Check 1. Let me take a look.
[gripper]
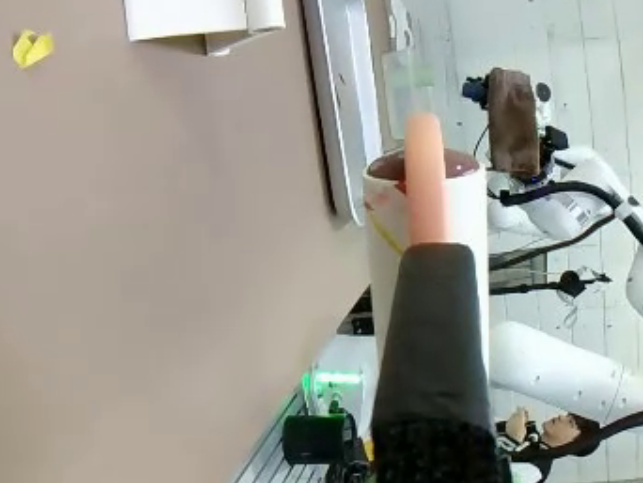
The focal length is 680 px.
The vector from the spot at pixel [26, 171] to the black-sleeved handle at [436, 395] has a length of 11.4 inches.
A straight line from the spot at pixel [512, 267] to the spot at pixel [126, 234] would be 105.4 inches long.
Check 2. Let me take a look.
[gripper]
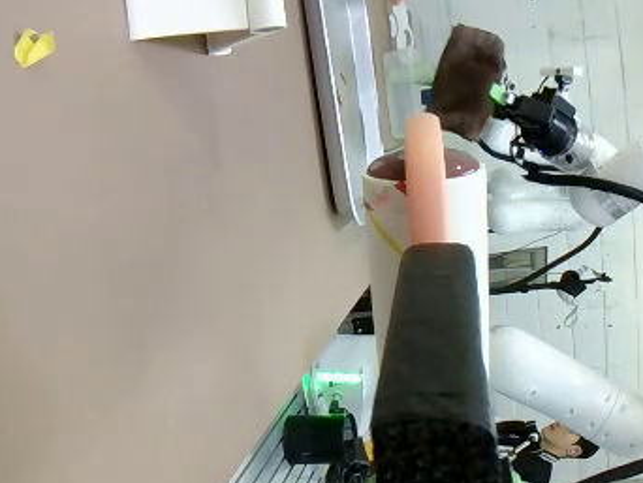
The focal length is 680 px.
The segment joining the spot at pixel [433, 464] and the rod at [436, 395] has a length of 0.5 inches.
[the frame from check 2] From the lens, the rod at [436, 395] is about 4.2 inches away.
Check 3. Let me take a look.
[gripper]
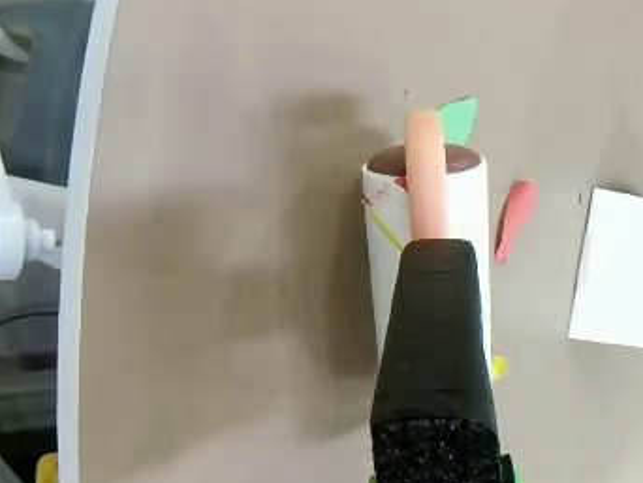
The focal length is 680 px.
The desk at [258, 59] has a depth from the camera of 8.7 inches.
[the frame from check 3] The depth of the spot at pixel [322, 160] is 9.8 inches.
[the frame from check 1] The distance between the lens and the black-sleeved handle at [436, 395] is 4.2 inches.
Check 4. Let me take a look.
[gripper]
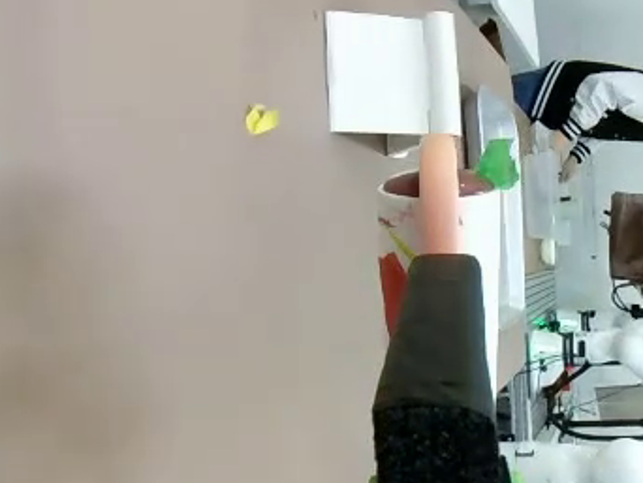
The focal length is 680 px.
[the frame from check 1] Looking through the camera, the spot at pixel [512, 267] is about 114.8 inches away.
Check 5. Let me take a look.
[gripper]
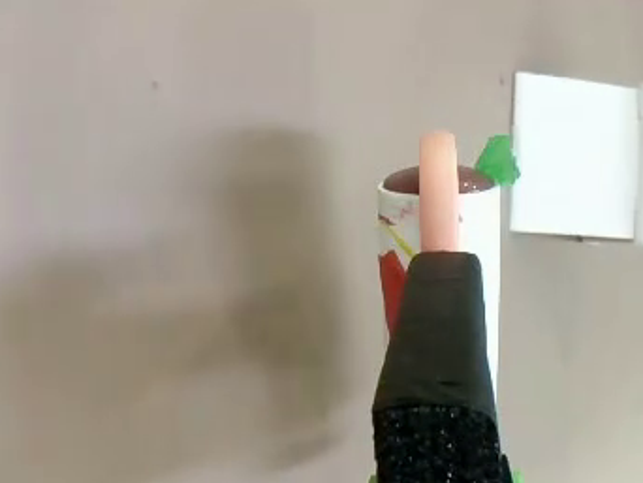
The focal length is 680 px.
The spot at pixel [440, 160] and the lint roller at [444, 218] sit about 0.7 inches from each other.
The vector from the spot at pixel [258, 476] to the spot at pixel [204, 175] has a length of 4.9 inches.
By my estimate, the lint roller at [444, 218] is 6.8 inches from the camera.
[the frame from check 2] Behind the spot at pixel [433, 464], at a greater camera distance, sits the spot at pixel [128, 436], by 11.5 inches.
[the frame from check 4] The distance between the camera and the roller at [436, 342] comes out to 4.7 inches.
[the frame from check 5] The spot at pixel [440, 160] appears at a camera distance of 7.1 inches.
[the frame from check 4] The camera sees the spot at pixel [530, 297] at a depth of 94.3 inches.
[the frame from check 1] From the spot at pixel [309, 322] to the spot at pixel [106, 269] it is 15.4 inches.
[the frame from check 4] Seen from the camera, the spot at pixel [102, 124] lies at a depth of 12.3 inches.
